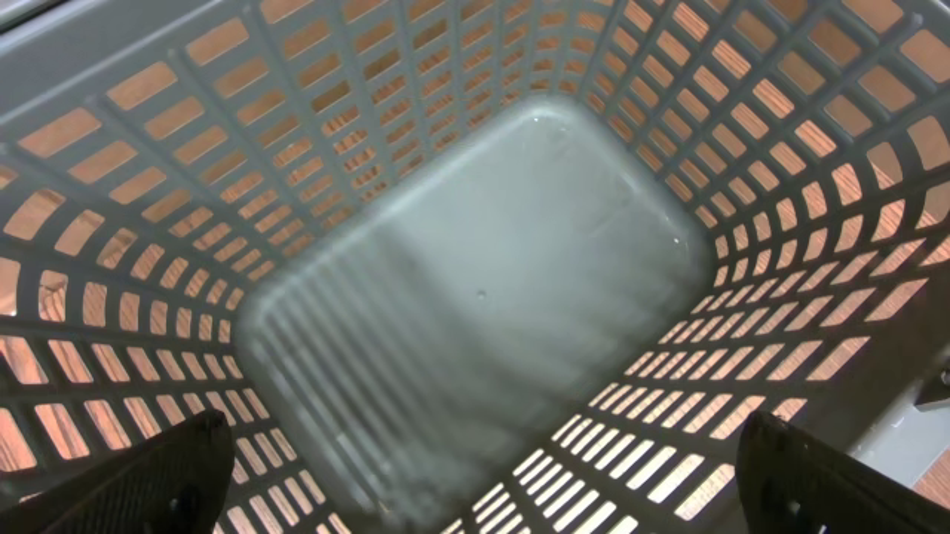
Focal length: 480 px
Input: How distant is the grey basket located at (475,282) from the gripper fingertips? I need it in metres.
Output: 0.300 metres
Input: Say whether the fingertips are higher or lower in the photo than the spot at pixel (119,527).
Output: higher
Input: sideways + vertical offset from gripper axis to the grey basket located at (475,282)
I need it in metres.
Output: left: 0.002 metres, then down: 0.112 metres
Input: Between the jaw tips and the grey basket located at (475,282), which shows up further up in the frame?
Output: the grey basket located at (475,282)
